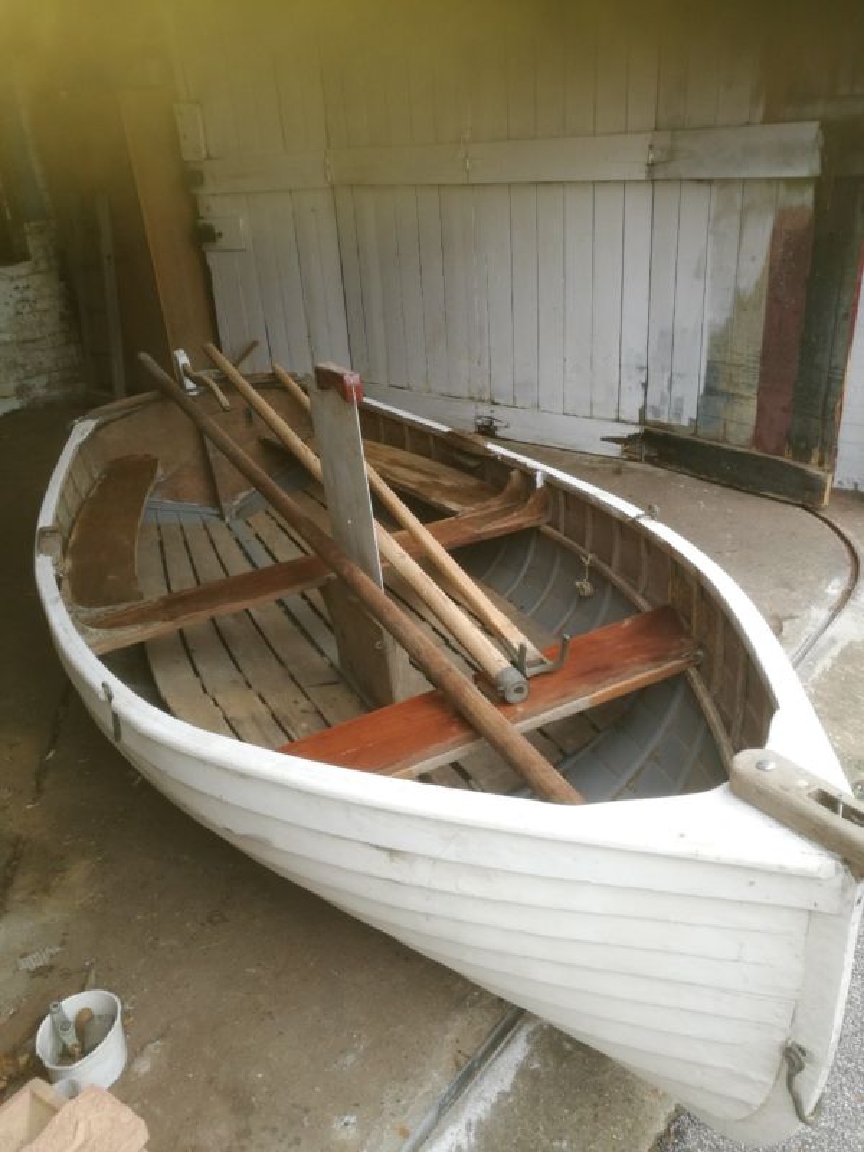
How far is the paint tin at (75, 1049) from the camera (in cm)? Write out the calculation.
Edge pixels: (80, 991), (80, 1091)
Physical span ≈ 21.3 cm
Span in the image = 1091 − 991 = 100 px
Focal length ≈ 880 px
Depth = focal length × physical span ÷ span in the image = 880 × 21.3 ÷ 100 = 187.4 cm
